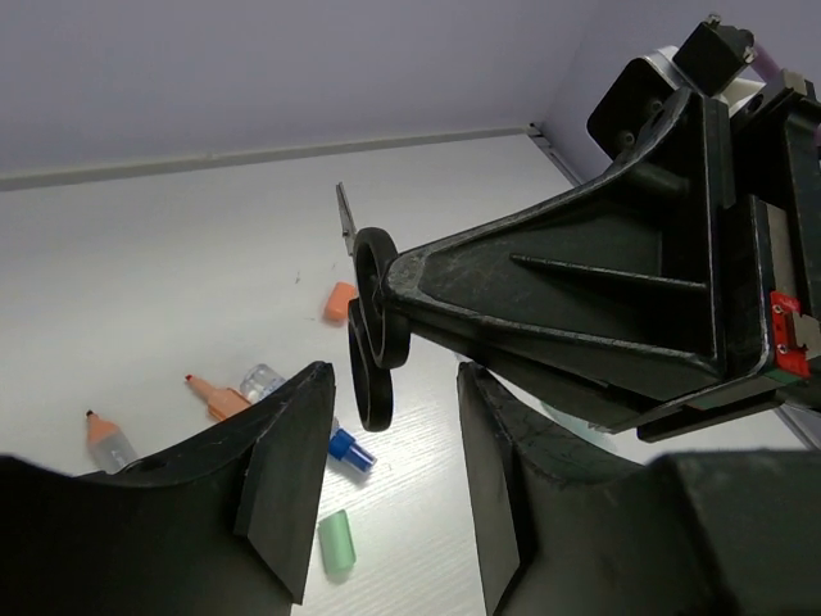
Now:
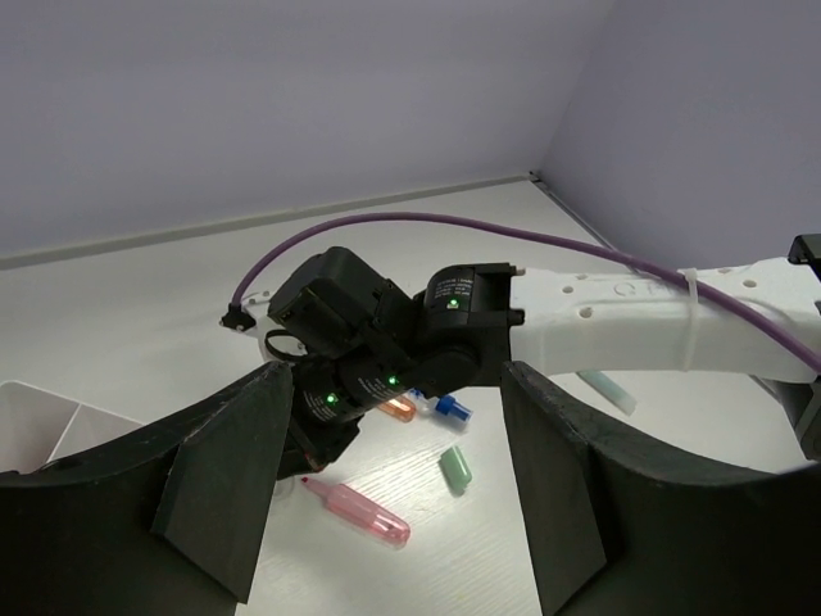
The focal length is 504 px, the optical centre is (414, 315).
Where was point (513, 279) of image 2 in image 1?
moved
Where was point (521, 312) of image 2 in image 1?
moved
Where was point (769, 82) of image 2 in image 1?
out of view
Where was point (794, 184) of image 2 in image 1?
out of view
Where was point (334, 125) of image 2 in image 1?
[247, 43]
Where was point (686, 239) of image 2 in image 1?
hidden
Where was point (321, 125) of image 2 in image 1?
[228, 42]
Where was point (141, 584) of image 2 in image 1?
on the gripper
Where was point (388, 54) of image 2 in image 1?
out of view
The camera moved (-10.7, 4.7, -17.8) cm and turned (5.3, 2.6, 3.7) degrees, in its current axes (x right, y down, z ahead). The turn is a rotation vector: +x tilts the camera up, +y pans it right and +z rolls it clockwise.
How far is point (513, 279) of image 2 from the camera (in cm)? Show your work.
In image 1: it moved, so can't triangulate
Depth by eye ≈ 33.8 cm
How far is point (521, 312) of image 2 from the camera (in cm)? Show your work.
In image 1: it moved, so can't triangulate
Depth by eye ≈ 31.1 cm
